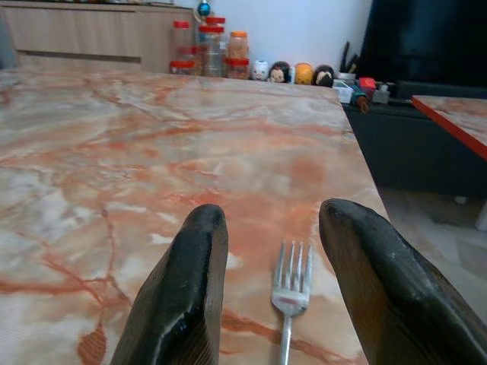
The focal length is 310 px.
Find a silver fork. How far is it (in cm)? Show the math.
Pixel: (290, 298)
Edges: (271, 301), (308, 305)
Size in the image = √((308 - 271)² + (305 - 301)²) = 37 px
Real size ≈ 2.3 cm
Distance = focal length · real size / size in the image = 310 · 2.3 / 37 = 19.3 cm
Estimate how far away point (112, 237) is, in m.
0.246
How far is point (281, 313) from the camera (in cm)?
18.8
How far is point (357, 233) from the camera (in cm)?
7.5
